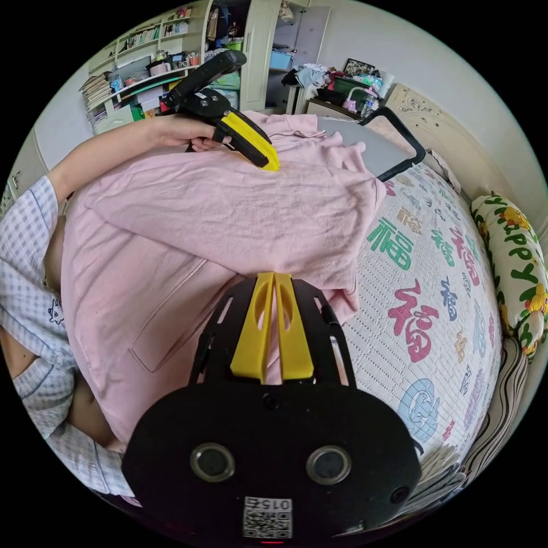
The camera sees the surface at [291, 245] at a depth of 19.5 centimetres.
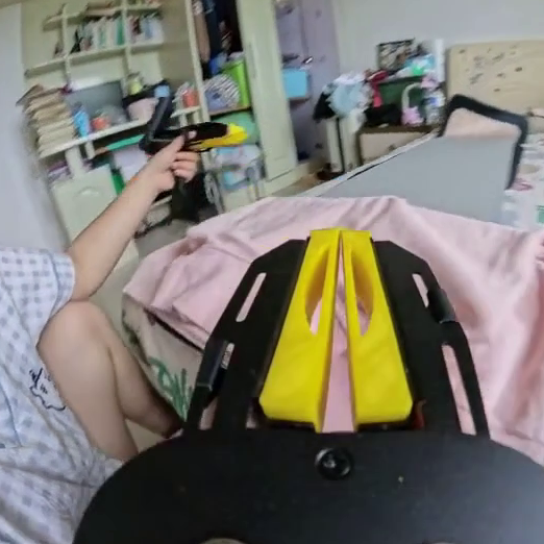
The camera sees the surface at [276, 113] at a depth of 258.7 centimetres.
